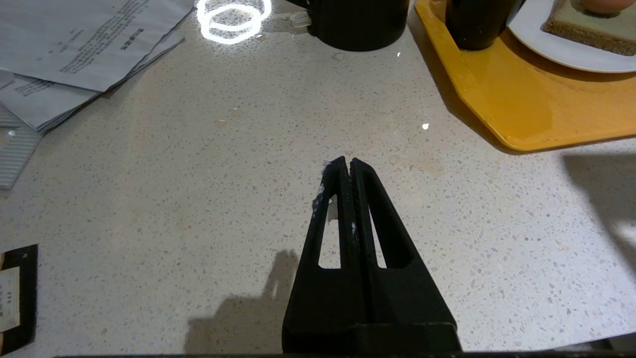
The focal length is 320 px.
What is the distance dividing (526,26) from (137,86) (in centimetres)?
50.5

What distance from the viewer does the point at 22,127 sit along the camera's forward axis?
36.0 cm

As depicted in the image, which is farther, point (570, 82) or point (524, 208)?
point (570, 82)

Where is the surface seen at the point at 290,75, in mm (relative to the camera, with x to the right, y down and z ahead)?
(-33, -131, 396)

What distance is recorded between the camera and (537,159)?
0.33 meters

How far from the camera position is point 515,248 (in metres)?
0.29

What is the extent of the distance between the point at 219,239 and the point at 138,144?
5.93 inches

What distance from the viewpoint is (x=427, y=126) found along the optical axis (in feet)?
1.16

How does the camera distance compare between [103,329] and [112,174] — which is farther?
[112,174]

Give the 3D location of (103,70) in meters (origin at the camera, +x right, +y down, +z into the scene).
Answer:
(-0.267, -0.137, 0.397)

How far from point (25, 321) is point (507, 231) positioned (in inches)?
16.74

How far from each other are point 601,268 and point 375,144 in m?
0.23

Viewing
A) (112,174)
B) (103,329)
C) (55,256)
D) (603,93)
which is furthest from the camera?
(603,93)

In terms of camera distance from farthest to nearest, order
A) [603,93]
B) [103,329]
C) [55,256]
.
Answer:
1. [603,93]
2. [55,256]
3. [103,329]

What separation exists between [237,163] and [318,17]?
0.22 meters

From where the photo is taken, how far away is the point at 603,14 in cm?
40.2

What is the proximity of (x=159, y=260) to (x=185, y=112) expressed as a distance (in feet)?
0.57

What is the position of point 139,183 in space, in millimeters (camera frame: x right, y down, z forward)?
(-181, 3, 324)

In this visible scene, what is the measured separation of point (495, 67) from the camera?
1.301 ft

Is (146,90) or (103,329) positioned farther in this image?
(146,90)

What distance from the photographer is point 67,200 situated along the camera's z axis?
0.32 metres

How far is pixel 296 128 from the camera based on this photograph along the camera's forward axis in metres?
0.35

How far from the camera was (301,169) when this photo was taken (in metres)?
0.33
